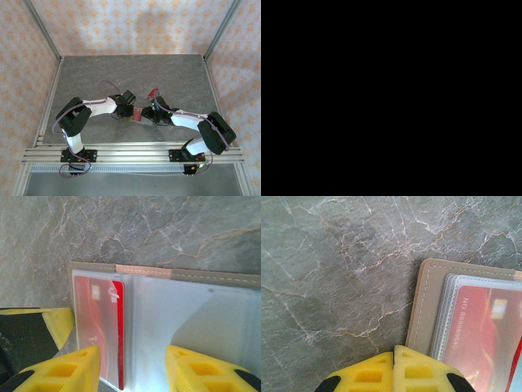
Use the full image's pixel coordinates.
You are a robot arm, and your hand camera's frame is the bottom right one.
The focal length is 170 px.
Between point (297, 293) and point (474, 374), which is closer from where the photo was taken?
point (297, 293)

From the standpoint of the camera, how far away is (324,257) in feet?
0.24

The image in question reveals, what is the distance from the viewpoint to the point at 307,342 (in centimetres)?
8.0

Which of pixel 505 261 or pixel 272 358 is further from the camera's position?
pixel 505 261

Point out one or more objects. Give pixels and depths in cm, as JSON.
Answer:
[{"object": "red card", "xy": [485, 330], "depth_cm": 9.1}, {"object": "open card holder", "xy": [422, 304], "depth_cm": 8.4}]

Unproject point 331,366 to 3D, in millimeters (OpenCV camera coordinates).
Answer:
(-30, 37, 86)

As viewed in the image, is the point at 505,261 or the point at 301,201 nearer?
the point at 301,201

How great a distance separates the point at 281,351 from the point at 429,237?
88mm

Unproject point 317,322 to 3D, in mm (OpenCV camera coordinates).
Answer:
(-35, 13, 79)

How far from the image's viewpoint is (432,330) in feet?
0.29

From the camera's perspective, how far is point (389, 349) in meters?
0.09

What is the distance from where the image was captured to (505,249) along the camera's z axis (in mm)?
97

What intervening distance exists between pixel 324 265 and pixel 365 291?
2.2 centimetres

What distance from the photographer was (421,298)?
83 millimetres

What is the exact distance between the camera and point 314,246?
2.82 inches

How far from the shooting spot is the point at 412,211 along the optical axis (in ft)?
0.26

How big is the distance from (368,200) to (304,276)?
0.04 metres

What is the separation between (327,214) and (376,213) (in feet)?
0.07
